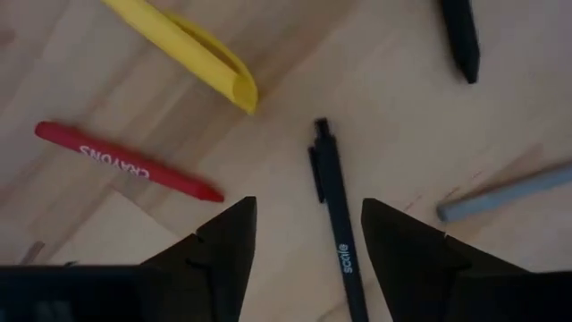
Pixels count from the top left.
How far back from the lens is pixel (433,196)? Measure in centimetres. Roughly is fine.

I'd say 15 centimetres.

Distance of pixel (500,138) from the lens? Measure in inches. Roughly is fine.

Looks like 6 inches.

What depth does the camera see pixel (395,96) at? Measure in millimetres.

Close to 135 millimetres.

